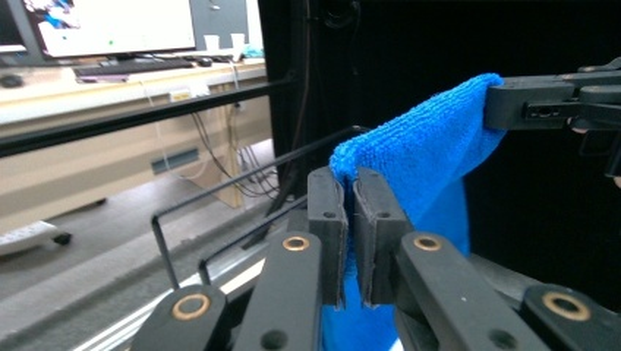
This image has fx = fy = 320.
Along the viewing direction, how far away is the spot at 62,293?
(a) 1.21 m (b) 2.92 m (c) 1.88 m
a

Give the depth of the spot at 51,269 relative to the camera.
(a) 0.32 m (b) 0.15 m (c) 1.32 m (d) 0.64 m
c

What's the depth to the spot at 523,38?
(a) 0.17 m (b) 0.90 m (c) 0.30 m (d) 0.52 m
b

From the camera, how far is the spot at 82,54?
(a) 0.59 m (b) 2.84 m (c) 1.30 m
c

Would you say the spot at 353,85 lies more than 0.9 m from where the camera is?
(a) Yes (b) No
a

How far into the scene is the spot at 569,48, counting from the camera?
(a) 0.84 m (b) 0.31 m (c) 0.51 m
a

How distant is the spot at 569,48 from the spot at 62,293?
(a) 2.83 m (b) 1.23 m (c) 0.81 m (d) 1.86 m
d

